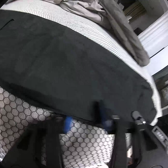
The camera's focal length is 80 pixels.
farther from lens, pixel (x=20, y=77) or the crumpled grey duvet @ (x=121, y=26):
The crumpled grey duvet @ (x=121, y=26).
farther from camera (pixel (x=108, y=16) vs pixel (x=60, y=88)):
Pixel (x=108, y=16).
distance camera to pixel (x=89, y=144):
105mm.
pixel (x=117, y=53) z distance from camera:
373mm.
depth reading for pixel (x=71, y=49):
168mm.
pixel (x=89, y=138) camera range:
110mm.
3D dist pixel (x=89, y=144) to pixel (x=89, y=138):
10mm.
